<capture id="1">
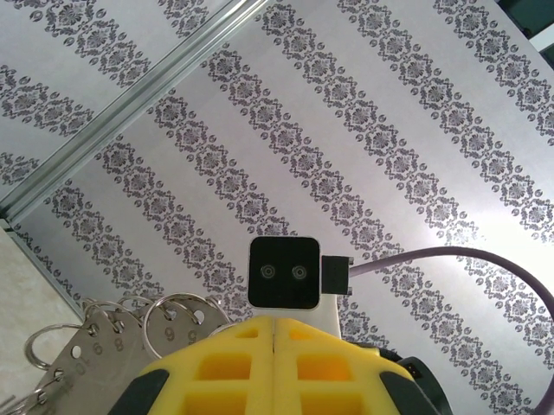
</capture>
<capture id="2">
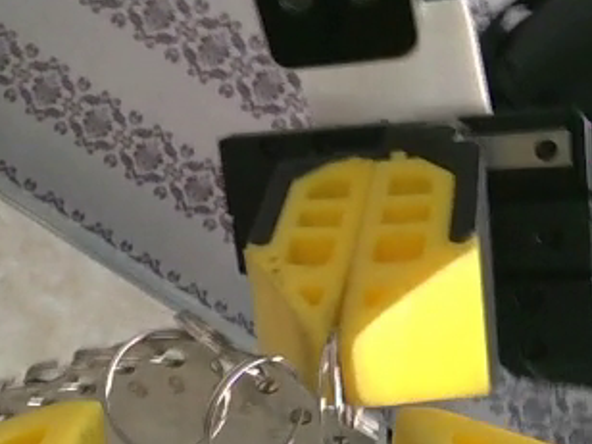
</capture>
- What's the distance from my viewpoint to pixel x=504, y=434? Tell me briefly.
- Maybe 8.5 cm.
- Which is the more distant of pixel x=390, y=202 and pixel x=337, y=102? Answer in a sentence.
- The more distant is pixel x=337, y=102.
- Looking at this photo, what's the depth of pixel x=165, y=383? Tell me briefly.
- About 12.3 cm from the camera.
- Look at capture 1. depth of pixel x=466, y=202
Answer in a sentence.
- The depth is 63.8 cm.
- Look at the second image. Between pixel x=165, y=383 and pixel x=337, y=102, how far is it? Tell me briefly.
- About 11.9 cm.
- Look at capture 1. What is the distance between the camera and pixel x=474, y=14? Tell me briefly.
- Approximately 62.7 cm.
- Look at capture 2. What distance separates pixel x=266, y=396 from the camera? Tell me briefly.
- Around 13.4 cm.
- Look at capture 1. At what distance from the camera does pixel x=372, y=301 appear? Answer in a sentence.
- It's about 65.0 cm away.
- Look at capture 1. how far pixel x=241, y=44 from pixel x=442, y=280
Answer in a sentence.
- My estimate is 59.0 cm.
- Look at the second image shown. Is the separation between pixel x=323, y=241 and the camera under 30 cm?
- Yes
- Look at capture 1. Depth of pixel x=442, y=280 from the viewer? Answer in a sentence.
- It's 64.6 cm away.
